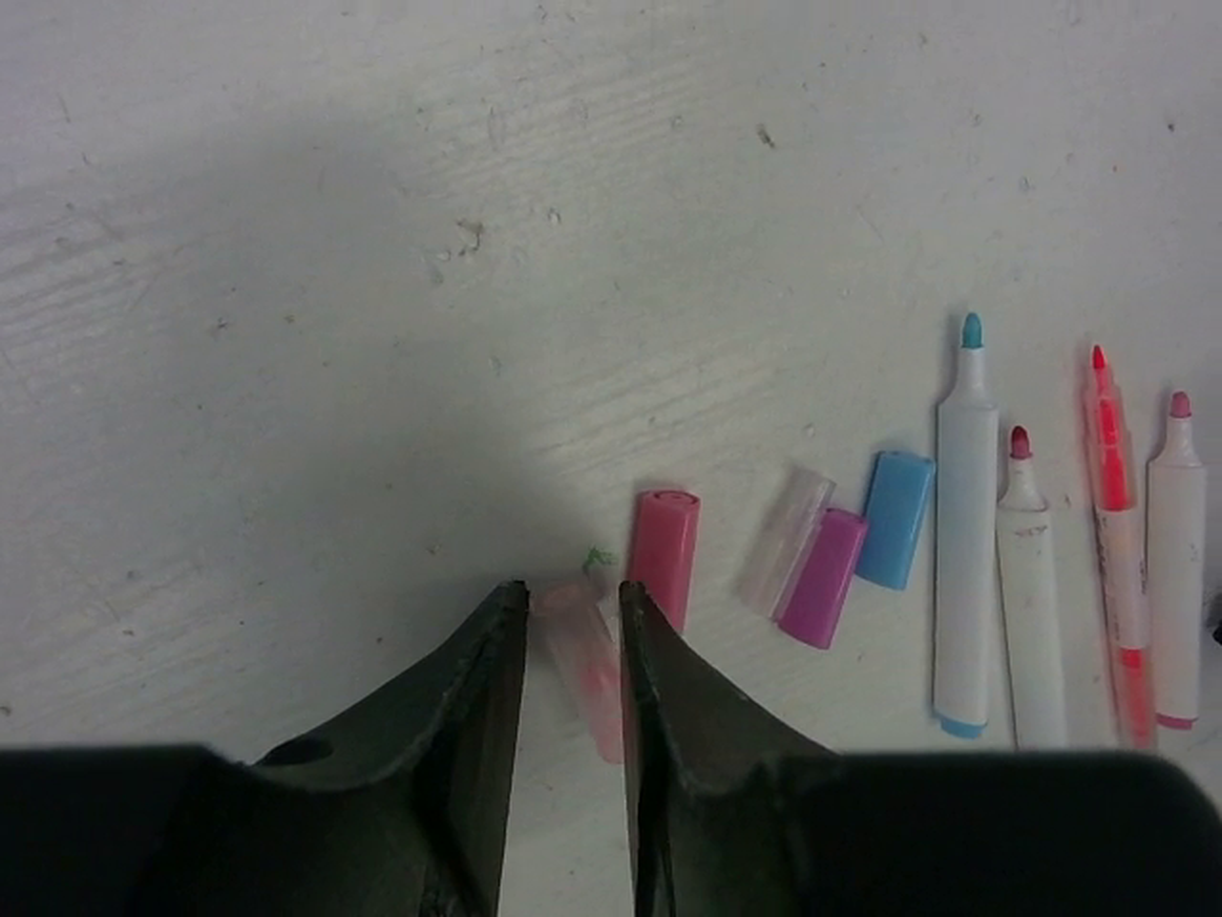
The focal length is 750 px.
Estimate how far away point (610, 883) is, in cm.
18.2
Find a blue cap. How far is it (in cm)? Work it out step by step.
Pixel: (902, 486)
Edge pixels: (877, 583), (909, 453)
Size in the image = sqrt((909 - 877)**2 + (583 - 453)**2) = 134 px
Actual size ~ 3.1 cm
Distance = focal length * actual size / size in the image = 750 * 3.1 / 134 = 17.4 cm
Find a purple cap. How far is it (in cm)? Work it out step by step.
Pixel: (812, 612)
Edge pixels: (801, 641), (844, 511)
Size in the image = sqrt((844 - 801)**2 + (641 - 511)**2) = 137 px
Actual size ~ 3.1 cm
Distance = focal length * actual size / size in the image = 750 * 3.1 / 137 = 17.0 cm
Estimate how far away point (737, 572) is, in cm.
16.6
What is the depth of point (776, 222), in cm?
14.5
